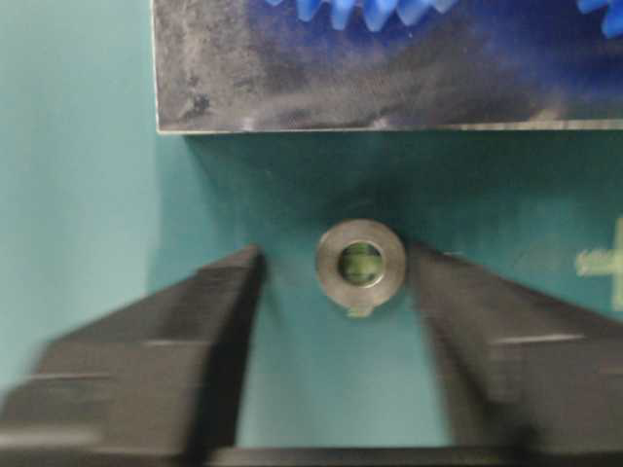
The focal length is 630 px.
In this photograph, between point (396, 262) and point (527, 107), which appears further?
point (396, 262)

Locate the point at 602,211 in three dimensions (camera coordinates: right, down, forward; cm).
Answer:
(7.7, -0.8, 16.5)

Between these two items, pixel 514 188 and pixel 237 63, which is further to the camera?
pixel 514 188

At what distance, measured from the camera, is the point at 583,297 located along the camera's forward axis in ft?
0.552

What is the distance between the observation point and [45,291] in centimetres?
17.3

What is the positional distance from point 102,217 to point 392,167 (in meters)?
0.078

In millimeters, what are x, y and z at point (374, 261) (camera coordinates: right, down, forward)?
(17, 5, 162)

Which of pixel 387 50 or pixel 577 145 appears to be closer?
pixel 387 50

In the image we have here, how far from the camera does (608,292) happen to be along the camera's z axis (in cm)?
16.8

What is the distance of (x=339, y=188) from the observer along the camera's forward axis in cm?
16.4

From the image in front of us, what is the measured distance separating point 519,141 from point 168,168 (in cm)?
9.1

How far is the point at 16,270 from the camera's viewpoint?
172mm

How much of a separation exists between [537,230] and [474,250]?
0.017 meters

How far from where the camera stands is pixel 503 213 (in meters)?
0.164

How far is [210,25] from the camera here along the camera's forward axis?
0.137m

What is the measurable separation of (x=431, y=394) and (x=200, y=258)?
7.3 cm

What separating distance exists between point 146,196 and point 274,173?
3.5 cm

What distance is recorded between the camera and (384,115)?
0.140m

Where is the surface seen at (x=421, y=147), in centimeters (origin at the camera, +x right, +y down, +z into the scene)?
(2.9, -2.4, 16.1)

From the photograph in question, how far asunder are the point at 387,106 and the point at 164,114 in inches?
1.95

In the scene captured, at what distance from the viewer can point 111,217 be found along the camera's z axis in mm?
169
